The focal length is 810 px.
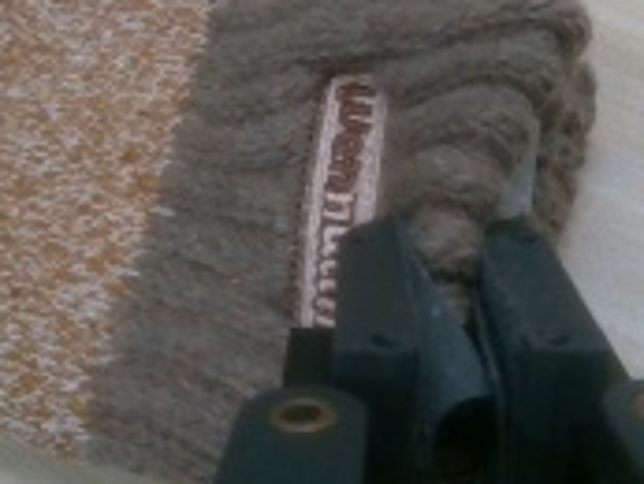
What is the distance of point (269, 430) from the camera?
0.067 meters

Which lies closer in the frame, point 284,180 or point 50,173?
point 284,180

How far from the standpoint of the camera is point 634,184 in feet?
0.478

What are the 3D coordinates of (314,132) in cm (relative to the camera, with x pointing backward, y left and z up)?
(-11.7, 0.1, 1.6)

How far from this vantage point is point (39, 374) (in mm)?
118

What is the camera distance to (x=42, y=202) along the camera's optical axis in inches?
5.33

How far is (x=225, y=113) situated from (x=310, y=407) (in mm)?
70

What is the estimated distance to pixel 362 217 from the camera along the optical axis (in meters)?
0.107

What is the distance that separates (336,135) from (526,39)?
0.096 ft

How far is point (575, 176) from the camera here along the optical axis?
0.458 feet

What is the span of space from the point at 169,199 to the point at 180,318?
0.071 ft

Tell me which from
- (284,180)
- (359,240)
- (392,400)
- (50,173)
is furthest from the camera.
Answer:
(50,173)

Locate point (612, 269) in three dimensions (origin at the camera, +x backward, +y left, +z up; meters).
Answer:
(-0.142, -0.052, -0.005)

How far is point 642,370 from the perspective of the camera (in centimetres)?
13.6

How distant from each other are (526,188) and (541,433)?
0.130 feet

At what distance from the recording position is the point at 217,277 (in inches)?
4.57

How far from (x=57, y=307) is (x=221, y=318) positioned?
2.8 centimetres

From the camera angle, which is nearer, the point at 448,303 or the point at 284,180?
the point at 448,303

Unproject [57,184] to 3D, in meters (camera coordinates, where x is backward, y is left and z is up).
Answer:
(-0.137, 0.044, 0.010)

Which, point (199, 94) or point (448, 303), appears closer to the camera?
point (448, 303)

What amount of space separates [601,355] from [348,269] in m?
0.028

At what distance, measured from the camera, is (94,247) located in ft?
0.419

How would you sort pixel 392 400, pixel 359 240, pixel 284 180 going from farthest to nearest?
pixel 284 180 → pixel 359 240 → pixel 392 400
